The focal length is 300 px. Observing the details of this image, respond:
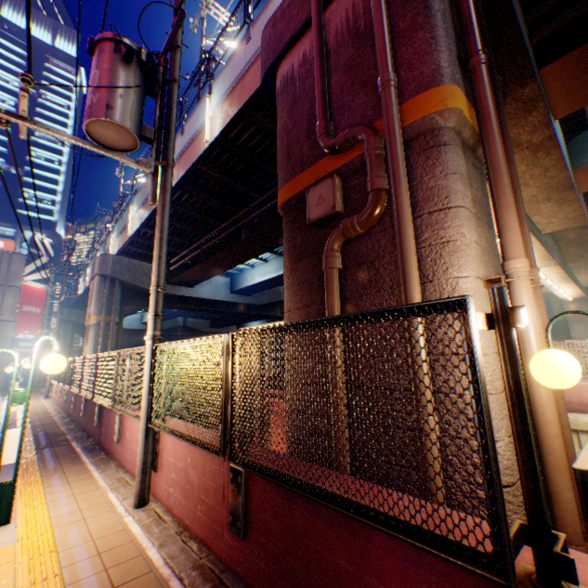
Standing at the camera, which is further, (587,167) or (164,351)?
(587,167)

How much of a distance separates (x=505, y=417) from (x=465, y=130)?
131 inches

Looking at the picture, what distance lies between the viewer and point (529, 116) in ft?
21.1

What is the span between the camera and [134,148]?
5156 millimetres

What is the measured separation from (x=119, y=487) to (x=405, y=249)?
569 cm

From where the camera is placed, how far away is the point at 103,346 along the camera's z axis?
1915 centimetres

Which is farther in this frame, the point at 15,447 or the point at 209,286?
the point at 209,286

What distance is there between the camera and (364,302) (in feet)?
12.7

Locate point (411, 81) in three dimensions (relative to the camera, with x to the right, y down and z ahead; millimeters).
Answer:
(1465, -2669, 3724)

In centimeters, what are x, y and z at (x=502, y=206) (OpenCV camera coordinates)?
(226, -95, 323)

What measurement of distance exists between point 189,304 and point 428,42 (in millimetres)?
23675

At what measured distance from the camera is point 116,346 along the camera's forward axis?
20.1 meters

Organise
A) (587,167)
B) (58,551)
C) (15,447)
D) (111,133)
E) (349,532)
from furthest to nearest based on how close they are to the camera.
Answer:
(587,167) → (111,133) → (15,447) → (58,551) → (349,532)

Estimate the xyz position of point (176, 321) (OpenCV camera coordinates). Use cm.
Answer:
(-1916, 449, 4815)

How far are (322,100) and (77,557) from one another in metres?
6.52

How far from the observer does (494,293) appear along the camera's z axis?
1.48 m

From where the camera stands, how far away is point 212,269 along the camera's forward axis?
764 inches

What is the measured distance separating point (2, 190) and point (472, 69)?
66870 millimetres

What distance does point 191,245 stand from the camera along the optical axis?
18572mm

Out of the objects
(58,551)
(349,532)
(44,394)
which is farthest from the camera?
(44,394)

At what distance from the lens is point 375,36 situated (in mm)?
3874

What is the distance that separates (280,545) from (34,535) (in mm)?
3349

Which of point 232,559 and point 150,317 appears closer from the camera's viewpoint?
point 232,559
